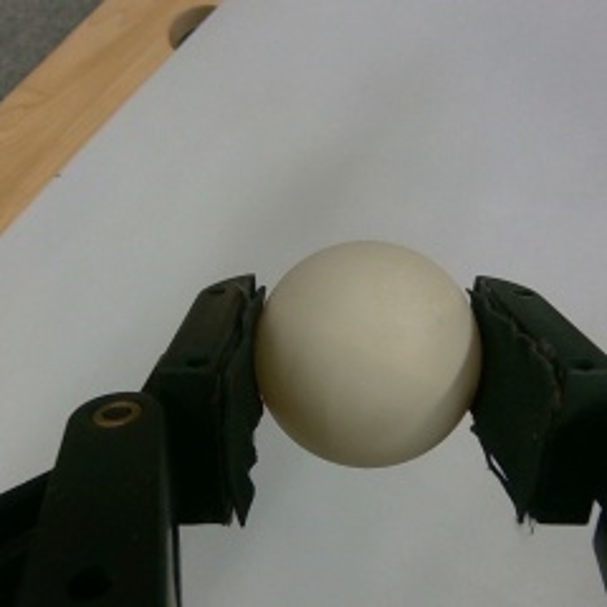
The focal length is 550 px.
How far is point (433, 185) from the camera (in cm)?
32.0
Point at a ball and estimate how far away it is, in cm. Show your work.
Location: (367, 342)
Edges: (256, 355), (479, 355)
Size in the image = 479 - 256 = 223 px
Actual size: about 3.8 cm
Distance = focal length * actual size / size in the image = 550 * 3.8 / 223 = 9.4 cm
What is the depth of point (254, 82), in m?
0.356
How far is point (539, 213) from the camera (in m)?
0.310
